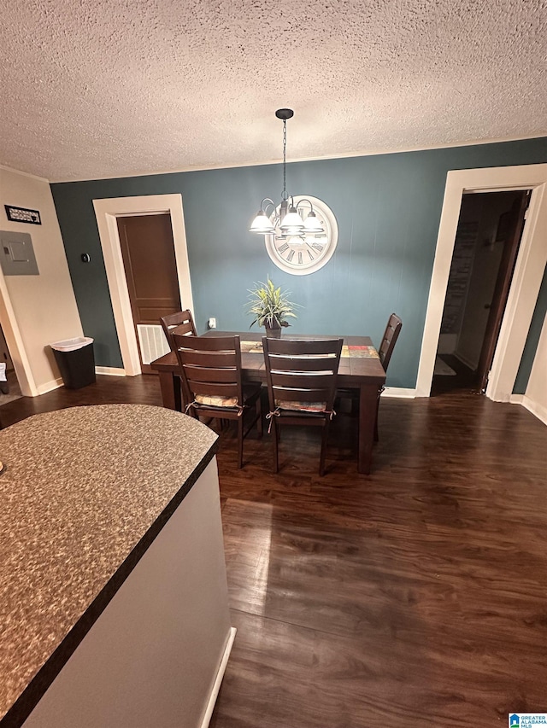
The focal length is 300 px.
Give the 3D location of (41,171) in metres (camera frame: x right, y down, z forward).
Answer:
(-2.42, -2.01, 3.17)

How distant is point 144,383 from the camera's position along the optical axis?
3709 mm

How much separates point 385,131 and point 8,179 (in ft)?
11.8

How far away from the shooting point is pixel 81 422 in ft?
3.35

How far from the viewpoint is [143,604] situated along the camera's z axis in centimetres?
63

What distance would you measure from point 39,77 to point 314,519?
2.80m

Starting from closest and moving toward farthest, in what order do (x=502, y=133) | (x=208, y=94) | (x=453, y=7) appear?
1. (x=453, y=7)
2. (x=208, y=94)
3. (x=502, y=133)

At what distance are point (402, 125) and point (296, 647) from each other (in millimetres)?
3186

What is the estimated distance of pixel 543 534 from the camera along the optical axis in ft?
5.23

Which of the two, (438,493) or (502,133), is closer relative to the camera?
(438,493)

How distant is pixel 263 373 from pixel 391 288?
1800 millimetres

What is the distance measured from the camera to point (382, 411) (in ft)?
9.60

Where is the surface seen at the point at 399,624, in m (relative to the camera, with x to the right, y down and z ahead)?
(0.51, 1.05, 1.22)

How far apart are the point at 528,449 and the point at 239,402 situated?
2189 millimetres

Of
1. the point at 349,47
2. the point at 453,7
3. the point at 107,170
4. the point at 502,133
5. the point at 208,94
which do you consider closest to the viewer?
the point at 453,7

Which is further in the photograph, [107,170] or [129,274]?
[129,274]

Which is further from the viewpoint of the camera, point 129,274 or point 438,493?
point 129,274

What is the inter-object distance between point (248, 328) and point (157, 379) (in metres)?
1.39

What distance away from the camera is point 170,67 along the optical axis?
1562 mm

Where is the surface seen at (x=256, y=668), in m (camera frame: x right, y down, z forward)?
(-0.06, 1.11, 1.10)

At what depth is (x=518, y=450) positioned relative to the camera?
227 cm

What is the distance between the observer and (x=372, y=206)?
113 inches

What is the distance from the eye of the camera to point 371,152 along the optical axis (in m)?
2.74
